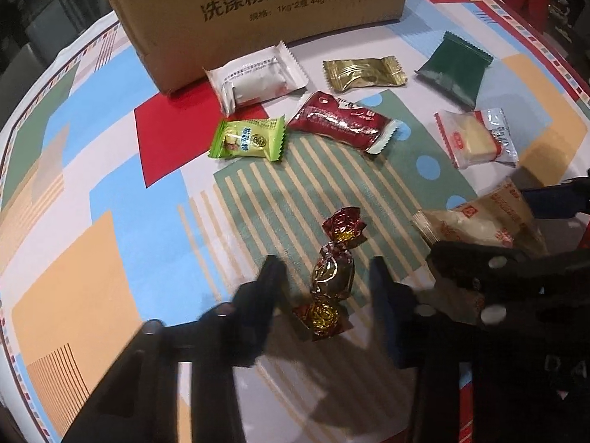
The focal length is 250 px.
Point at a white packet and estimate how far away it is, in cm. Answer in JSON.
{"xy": [264, 75], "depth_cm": 14.3}
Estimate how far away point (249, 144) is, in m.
0.14
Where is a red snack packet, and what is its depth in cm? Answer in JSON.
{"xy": [328, 115], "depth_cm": 13.7}
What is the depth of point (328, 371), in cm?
10.6
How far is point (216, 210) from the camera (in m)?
0.14
